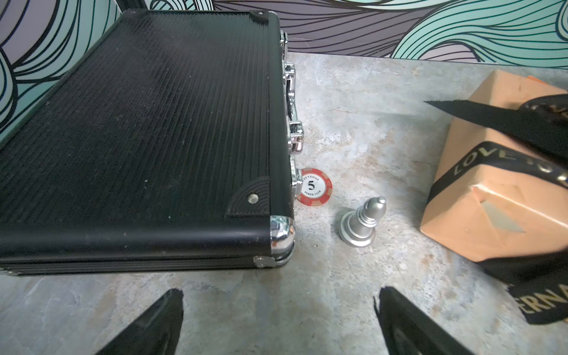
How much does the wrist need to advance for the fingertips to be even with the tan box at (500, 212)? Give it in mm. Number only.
38
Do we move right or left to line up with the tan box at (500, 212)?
right
